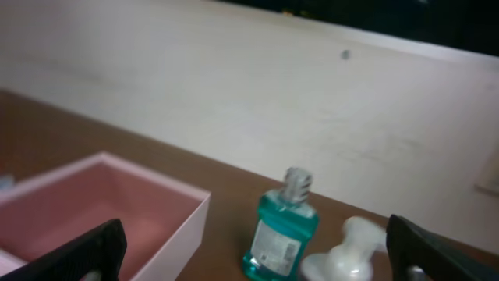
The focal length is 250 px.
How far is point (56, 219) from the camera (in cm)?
34.7
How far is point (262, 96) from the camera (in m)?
0.616
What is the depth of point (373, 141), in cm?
57.3
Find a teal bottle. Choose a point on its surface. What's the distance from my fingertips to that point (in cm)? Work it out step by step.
Where the fingertips would meet: pixel (246, 232), depth ≈ 9.5 cm
Teal bottle: pixel (288, 218), depth ≈ 29.9 cm
Ahead = object depth − fingertip depth = 29.9 − 9.5 = 20.4 cm
Right of the fingertips ≈ 4.9 cm
Down from the fingertips ≈ 5.9 cm
Distance = √(ahead² + right² + down²) = √(20.4² + 4.9² + 5.9²) = 21.8 cm
